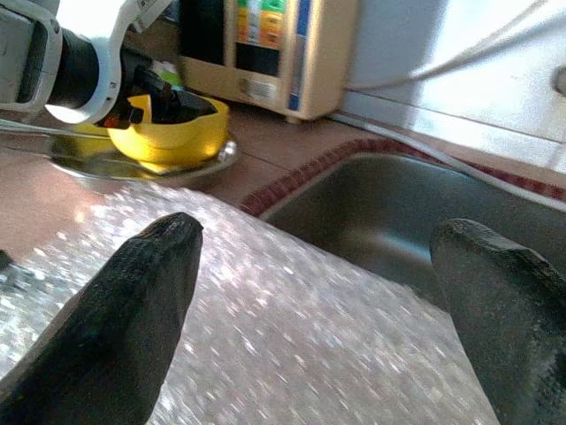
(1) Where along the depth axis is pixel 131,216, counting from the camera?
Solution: 8.3 inches
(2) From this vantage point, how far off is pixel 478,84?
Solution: 18.7 inches
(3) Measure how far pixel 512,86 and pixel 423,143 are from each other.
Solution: 5.2 inches
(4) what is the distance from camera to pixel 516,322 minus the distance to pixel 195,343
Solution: -3.3 inches
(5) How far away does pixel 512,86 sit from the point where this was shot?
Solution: 17.9 inches
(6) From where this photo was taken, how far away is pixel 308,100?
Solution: 17.5 inches
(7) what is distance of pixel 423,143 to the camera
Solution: 18.6 inches
